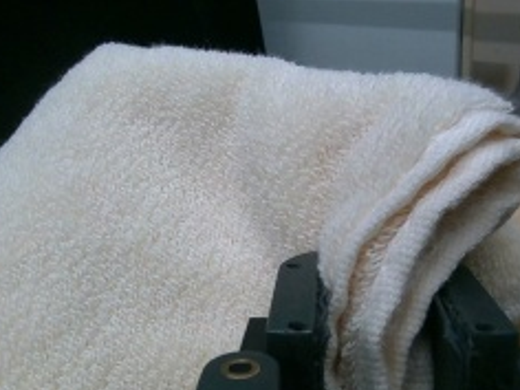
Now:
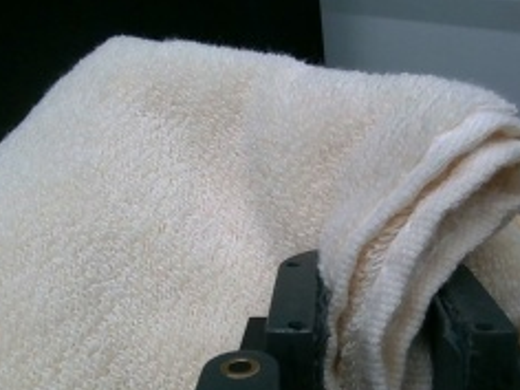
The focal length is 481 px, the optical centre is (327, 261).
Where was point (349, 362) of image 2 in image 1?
moved
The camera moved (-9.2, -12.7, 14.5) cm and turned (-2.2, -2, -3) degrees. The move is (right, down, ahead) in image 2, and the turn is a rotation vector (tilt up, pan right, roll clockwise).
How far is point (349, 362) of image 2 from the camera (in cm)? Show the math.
In image 1: it moved, so can't triangulate
Depth by eye: about 8.3 cm
